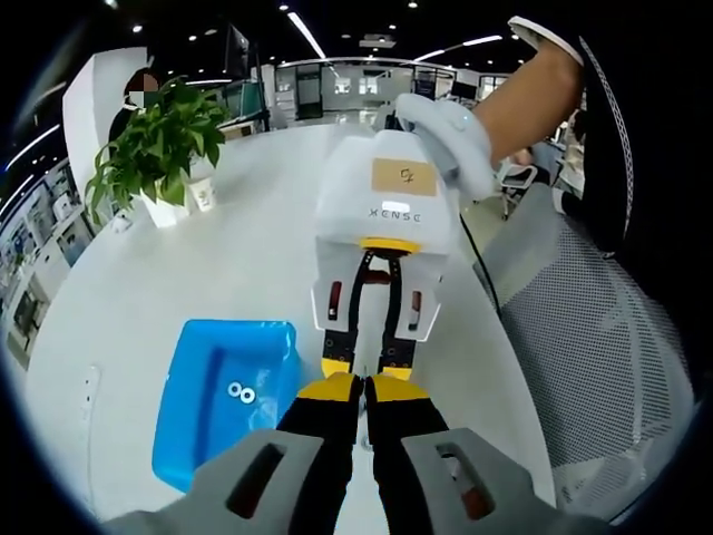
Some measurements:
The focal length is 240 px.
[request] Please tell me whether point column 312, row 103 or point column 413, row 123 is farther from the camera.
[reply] Point column 312, row 103 is farther.
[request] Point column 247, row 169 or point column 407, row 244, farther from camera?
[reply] Point column 247, row 169 lies farther out.
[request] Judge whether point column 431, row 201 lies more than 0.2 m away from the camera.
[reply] No.
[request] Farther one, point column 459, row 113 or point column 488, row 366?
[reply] I'd go with point column 488, row 366.
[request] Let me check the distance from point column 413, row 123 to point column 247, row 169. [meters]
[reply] roughly 0.762 m
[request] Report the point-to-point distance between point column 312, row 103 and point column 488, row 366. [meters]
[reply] Just about 6.005 m.
